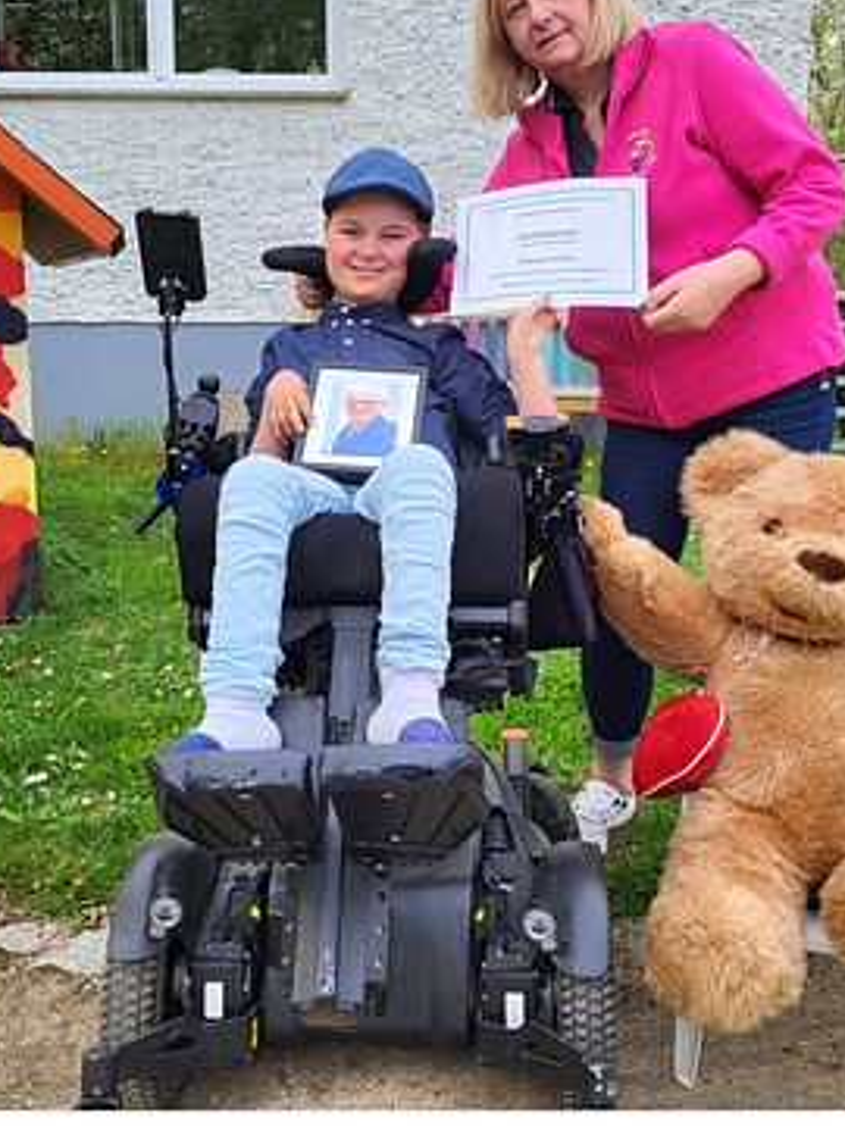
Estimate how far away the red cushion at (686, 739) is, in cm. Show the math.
Endpoints: (681, 692), (681, 795)
Physical span ≈ 18.6 cm
Apparent span = 795 − 692 = 103 px
Focal length ≈ 1280 px
Depth = focal length × physical span ÷ apparent span = 1280 × 18.6 ÷ 103 = 231.1 cm
